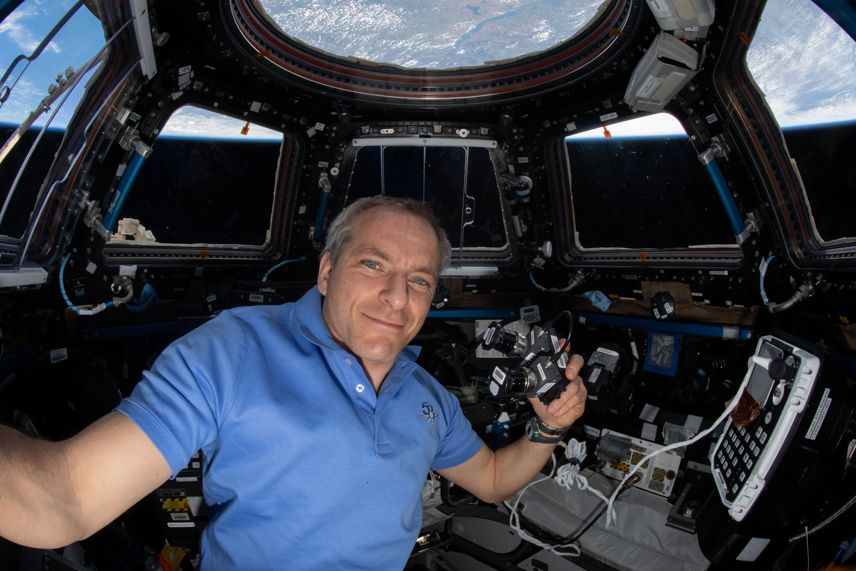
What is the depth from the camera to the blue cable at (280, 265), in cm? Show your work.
Opposite edges: (262, 280), (306, 257)
Actual size across the view ~ 17.5 cm
Apparent size = sqrt((306 - 262)**2 + (280 - 257)**2) = 50 px
Focal length ~ 380 px
Depth = focal length * actual size / apparent size = 380 * 17.5 / 50 = 133.0 cm
